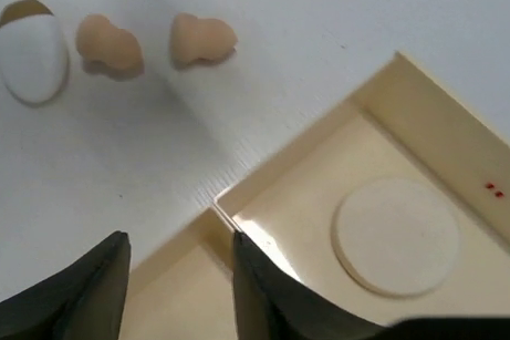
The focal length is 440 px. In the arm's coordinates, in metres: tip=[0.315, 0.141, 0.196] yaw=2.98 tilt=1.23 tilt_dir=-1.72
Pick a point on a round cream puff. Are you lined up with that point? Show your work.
Round cream puff: at (396, 236)
Spot straight below the gripper: (200, 299)
Gap right in the image ≈ 0.141 m
Gap up in the image ≈ 0.042 m
Image right, in the arm's axes = (cos(yaw), sin(yaw)) = (cos(2.98), sin(2.98)) = (-0.987, 0.161)
Image up, in the arm's axes = (-sin(yaw), cos(yaw)) = (-0.161, -0.987)
Move = gap right × image right + gap up × image up = 0.141 × (-0.987, 0.161) + 0.042 × (-0.161, -0.987) = (-0.146, -0.019) m
New position = tip + move = (0.315, 0.141) + (-0.146, -0.019) = (0.169, 0.122) m
Length of the move = √((-0.146)² + (-0.019)²) = 0.147 m
Lined up (within 0.02 m)? 0.147 ≥ 0.02, so no
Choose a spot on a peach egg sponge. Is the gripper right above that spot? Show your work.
Peach egg sponge: at (200, 39)
Spot straight below the gripper: (200, 299)
Gap right in the image ≈ 0.001 m
Gap up in the image ≈ 0.204 m
Image right, in the arm's axes = (cos(yaw), sin(yaw)) = (cos(2.98), sin(2.98)) = (-0.987, 0.161)
Image up, in the arm's axes = (-sin(yaw), cos(yaw)) = (-0.161, -0.987)
Move = gap right × image right + gap up × image up = 0.001 × (-0.987, 0.161) + 0.204 × (-0.161, -0.987) = (-0.034, -0.201) m
New position = tip + move = (0.315, 0.141) + (-0.034, -0.201) = (0.281, -0.060) m
Length of the move = √((-0.034)² + (-0.201)²) = 0.204 m
Lined up (within 0.02 m)? 0.204 ≥ 0.02, so no
